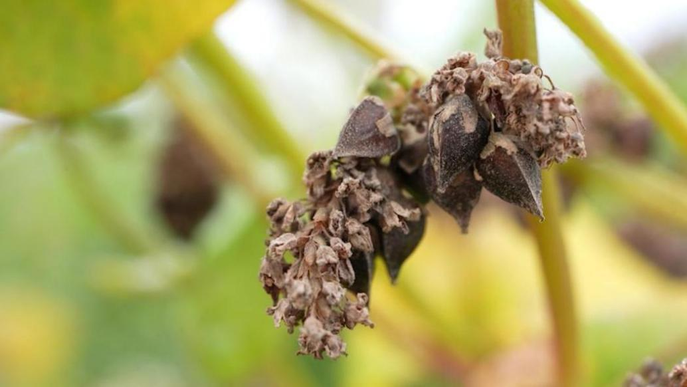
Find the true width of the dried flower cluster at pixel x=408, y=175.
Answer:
Something like 1.1 cm.
